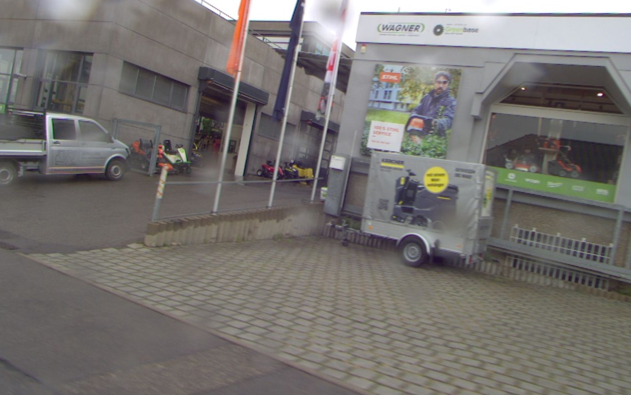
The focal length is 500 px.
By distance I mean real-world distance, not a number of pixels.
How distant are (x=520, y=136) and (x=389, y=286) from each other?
1282 centimetres

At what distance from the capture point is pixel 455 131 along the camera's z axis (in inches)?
510

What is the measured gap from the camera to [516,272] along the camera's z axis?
11.5 m

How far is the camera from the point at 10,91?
22.2 m

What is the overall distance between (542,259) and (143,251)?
28.9 ft

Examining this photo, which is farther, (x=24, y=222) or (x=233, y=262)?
(x=24, y=222)

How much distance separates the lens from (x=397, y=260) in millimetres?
11721

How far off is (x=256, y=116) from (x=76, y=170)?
13.3 meters

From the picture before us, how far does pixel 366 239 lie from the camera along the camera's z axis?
13.4 metres

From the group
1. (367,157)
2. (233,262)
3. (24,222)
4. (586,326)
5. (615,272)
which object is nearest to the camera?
(586,326)

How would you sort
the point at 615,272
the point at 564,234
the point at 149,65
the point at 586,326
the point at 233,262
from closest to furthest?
the point at 586,326
the point at 233,262
the point at 615,272
the point at 564,234
the point at 149,65

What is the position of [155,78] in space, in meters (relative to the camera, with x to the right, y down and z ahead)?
(-6.79, -4.84, 21.18)

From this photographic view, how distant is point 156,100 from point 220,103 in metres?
16.0

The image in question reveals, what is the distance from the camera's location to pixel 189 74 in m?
22.5

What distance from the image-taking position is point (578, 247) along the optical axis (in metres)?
11.7

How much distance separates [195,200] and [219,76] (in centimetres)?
1081

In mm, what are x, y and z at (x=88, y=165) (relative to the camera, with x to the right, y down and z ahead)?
(-6823, -940, 15104)

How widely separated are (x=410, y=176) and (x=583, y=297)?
14.2ft

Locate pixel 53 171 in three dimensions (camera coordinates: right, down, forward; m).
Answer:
(-7.43, -0.71, 14.23)

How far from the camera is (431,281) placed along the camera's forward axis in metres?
9.53

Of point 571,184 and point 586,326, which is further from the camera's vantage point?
point 571,184

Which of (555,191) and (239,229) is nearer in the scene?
(239,229)

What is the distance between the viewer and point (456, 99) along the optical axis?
42.4 ft
